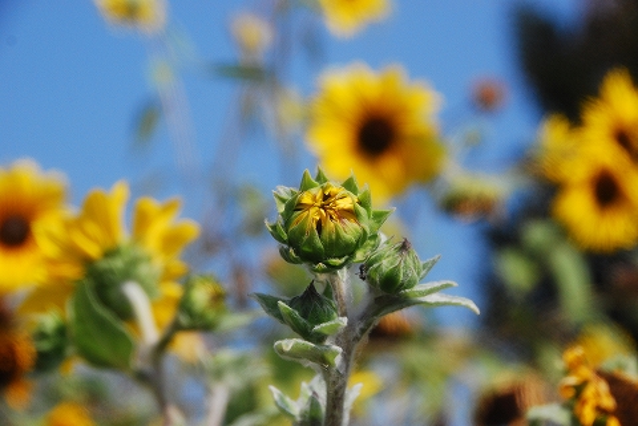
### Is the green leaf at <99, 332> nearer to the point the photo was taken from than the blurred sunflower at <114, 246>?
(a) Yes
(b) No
(a)

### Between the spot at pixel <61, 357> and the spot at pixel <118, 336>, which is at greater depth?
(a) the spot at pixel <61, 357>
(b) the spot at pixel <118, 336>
(a)

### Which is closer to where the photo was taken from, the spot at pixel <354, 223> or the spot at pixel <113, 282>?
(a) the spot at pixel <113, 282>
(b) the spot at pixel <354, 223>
(b)

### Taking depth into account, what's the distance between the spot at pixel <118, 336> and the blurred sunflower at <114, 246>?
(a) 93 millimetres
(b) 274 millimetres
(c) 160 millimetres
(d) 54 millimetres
(a)

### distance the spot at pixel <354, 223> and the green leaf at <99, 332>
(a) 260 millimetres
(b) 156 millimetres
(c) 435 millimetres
(b)

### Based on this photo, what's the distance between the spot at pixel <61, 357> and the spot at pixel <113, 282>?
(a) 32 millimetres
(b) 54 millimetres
(b)

